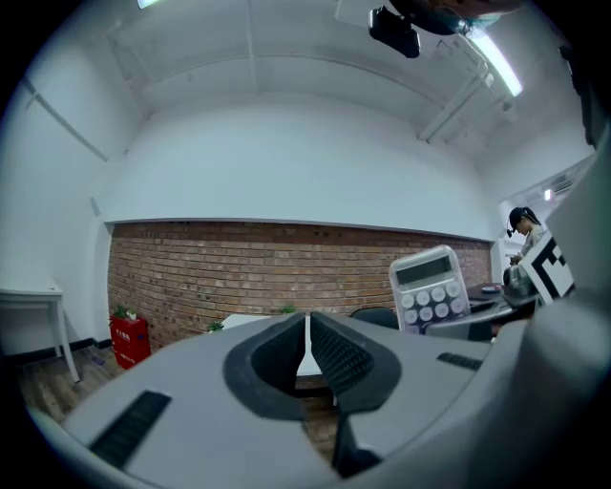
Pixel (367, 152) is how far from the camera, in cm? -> 113.9 cm
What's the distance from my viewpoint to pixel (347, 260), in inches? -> 42.4 in
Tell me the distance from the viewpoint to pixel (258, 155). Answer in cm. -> 100.0 cm
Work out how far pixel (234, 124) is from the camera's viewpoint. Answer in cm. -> 103.7 cm
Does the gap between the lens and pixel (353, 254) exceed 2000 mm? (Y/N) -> N
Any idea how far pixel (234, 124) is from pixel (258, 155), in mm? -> 508 mm
